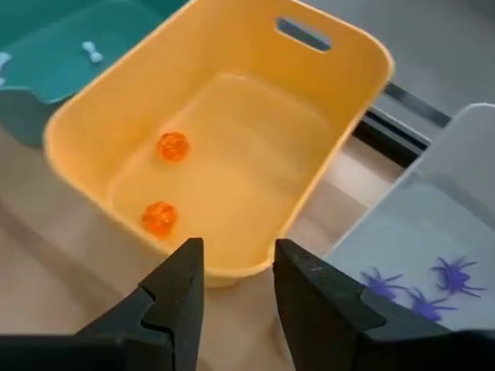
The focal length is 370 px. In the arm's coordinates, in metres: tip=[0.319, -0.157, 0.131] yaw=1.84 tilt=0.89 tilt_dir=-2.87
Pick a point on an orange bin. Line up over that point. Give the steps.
Orange bin: pixel (225, 131)
Going straight down, the gripper lands at: (226, 340)
Gap right in the image ≈ 0.002 m
Gap up in the image ≈ 0.157 m
Image right, in the arm's axes = (cos(yaw), sin(yaw)) = (cos(1.84), sin(1.84)) = (-0.266, 0.964)
Image up, in the arm's axes = (-sin(yaw), cos(yaw)) = (-0.964, -0.266)
Move = gap right × image right + gap up × image up = 0.002 × (-0.266, 0.964) + 0.157 × (-0.964, -0.266) = (-0.152, -0.040) m
Goal = tip + move = (0.319, -0.157) + (-0.152, -0.040) = (0.167, -0.197) m
Distance to move = √((-0.152)² + (-0.040)²) = 0.157 m
Lined up before the move (within 0.02 m)? 0.157 ≥ 0.02, so no
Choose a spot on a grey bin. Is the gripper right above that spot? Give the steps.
Grey bin: pixel (464, 223)
Going straight down, the gripper lands at: (226, 340)
Gap right in the image ≈ 0.176 m
Gap up in the image ≈ 0.081 m
Image right, in the arm's axes = (cos(yaw), sin(yaw)) = (cos(1.84), sin(1.84)) = (-0.266, 0.964)
Image up, in the arm's axes = (-sin(yaw), cos(yaw)) = (-0.964, -0.266)
Move = gap right × image right + gap up × image up = 0.176 × (-0.266, 0.964) + 0.081 × (-0.964, -0.266) = (-0.125, 0.148) m
Goal = tip + move = (0.319, -0.157) + (-0.125, 0.148) = (0.194, -0.009) m
Distance to move = √((-0.125)² + 0.148²) = 0.194 m
Lined up (within 0.02 m)? 0.194 ≥ 0.02, so no
